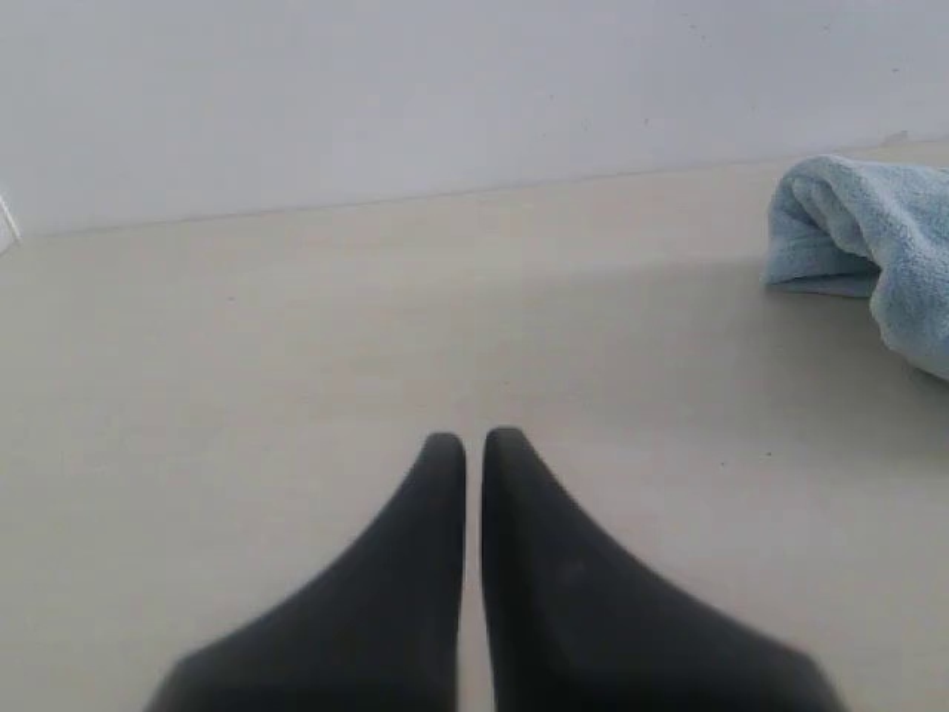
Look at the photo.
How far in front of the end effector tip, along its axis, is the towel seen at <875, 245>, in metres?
0.260 metres along the approach axis.
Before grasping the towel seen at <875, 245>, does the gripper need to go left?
no
